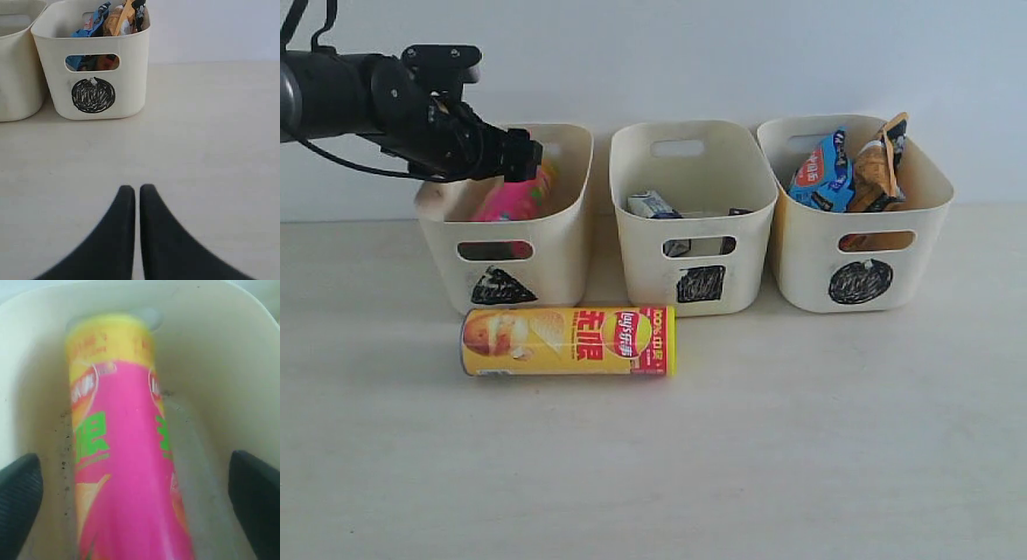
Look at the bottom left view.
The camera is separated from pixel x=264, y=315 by 188 mm.
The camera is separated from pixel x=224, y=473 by 268 mm.
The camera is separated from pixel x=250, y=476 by 104 mm.
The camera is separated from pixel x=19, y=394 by 198 mm.
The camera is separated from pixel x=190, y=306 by 220 mm.
